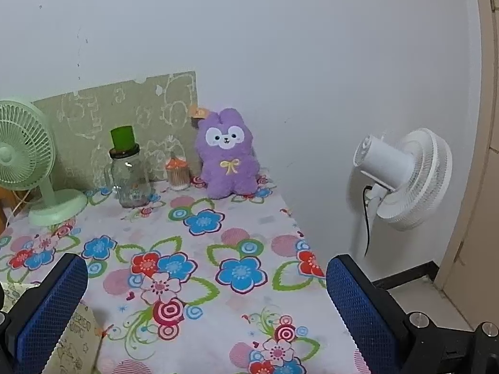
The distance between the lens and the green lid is 63.1 cm.
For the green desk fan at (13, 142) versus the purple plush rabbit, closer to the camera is the green desk fan.
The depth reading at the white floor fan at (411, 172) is 61.8 cm.
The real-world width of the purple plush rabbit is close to 12.2 cm.
